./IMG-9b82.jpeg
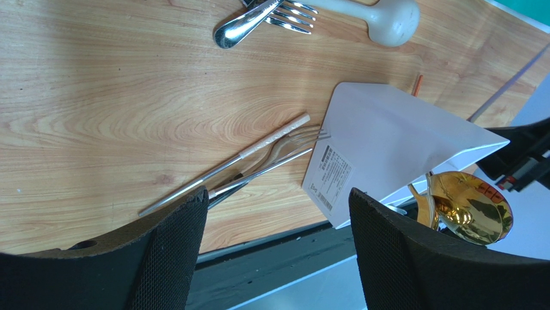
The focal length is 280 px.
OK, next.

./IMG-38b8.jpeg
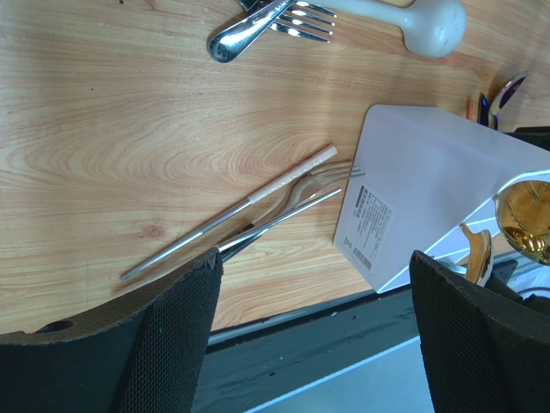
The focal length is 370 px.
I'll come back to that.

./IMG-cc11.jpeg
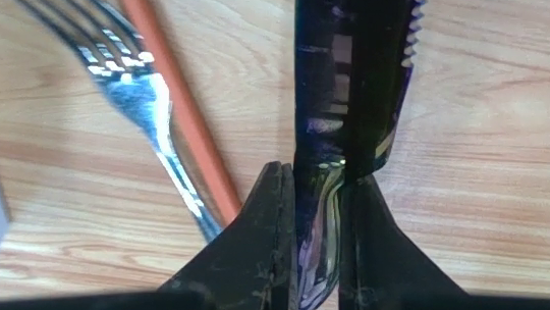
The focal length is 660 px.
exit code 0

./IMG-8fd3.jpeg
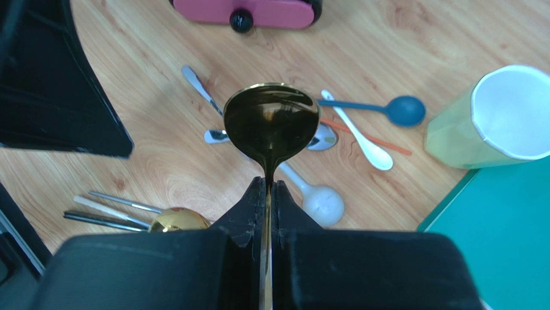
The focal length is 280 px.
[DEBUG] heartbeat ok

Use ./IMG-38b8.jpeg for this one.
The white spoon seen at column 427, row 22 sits 0.255m from the camera.
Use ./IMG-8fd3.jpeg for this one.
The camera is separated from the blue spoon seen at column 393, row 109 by 0.343m.
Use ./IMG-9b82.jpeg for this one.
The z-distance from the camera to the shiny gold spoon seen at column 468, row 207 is 0.170m.
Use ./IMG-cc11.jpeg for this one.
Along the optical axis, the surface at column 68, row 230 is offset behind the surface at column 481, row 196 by 0.035m.
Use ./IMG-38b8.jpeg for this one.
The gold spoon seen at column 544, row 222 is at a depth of 0.173m.
